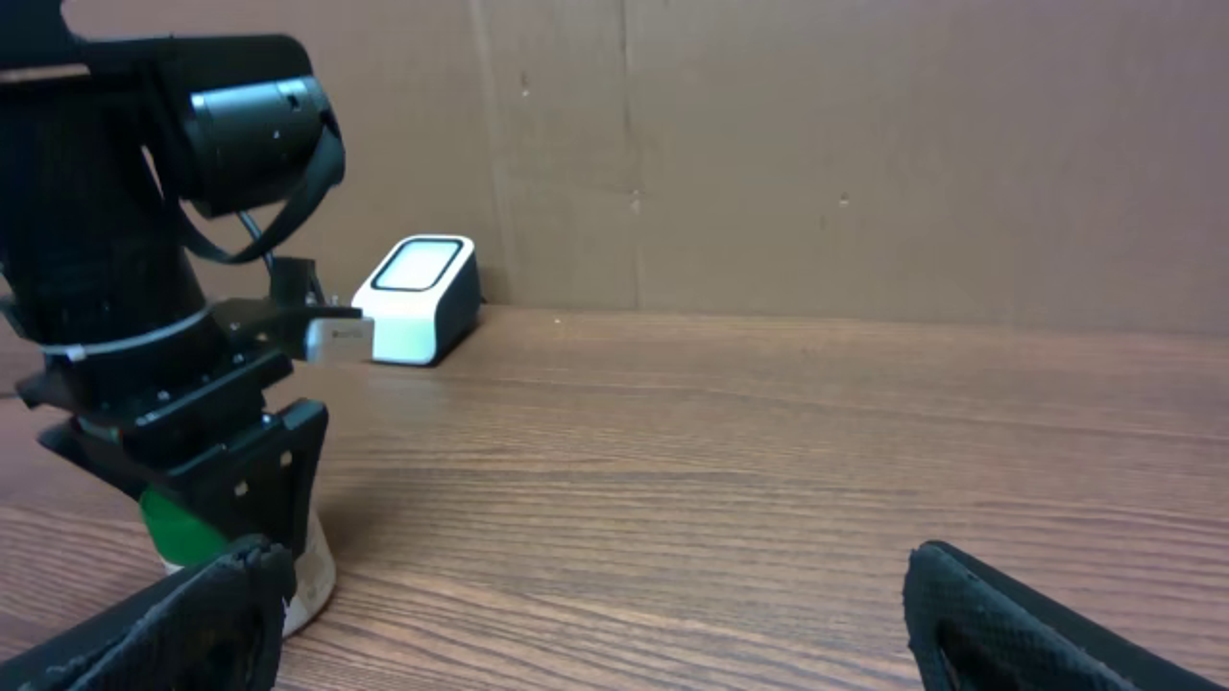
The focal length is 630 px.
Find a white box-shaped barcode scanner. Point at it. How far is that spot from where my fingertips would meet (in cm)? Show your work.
Where the fingertips would meet: at (607, 571), depth ≈ 9.5 cm
White box-shaped barcode scanner: at (419, 296), depth ≈ 55.7 cm
Ahead = object depth − fingertip depth = 55.7 − 9.5 = 46.2 cm
Right of the fingertips ≈ -16.9 cm
Down from the fingertips ≈ -7.6 cm
Distance = √(ahead² + right² + down²) = √(46.2² + (-16.9)² + (-7.6)²) = 49.8 cm
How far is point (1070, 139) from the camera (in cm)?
49.1
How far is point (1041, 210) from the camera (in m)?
0.518
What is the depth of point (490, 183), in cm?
64.3
